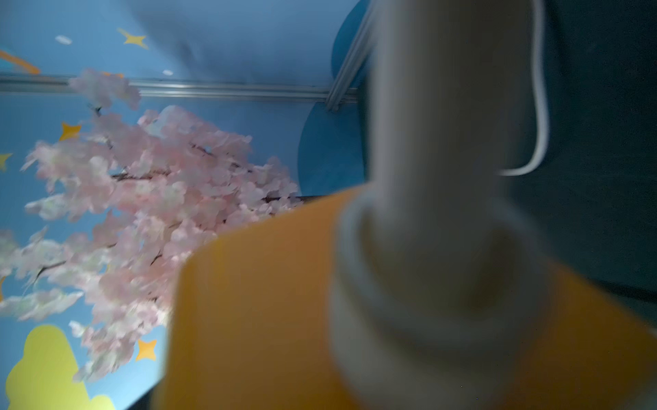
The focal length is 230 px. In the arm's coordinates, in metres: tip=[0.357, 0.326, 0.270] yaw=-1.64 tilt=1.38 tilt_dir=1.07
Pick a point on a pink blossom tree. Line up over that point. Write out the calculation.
Pink blossom tree: at (167, 171)
Spot straight below the gripper: right of the image
Offset right in the image: about -0.346 m
Offset up in the image: about 0.072 m
Image right, in the arm's axes = (cos(yaw), sin(yaw)) = (cos(-1.64), sin(-1.64)) = (-0.069, -0.998)
Image up, in the arm's axes = (-sin(yaw), cos(yaw)) = (0.998, -0.069)
Move = offset right * image right + offset up * image up = -0.346 * (-0.069, -0.998) + 0.072 * (0.998, -0.069) = (0.096, 0.340) m
Goal = tip + move = (0.357, 0.326) + (0.096, 0.340) = (0.453, 0.666) m
Length of the move = sqrt(0.096^2 + 0.340^2) = 0.353 m
Lined up before moving (within 0.02 m)? 0.353 >= 0.02, so no
